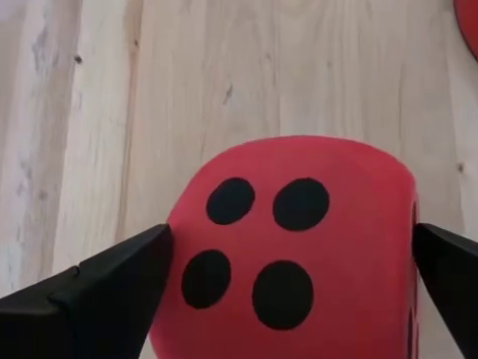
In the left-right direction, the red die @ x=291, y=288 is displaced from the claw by 3 millimeters left.
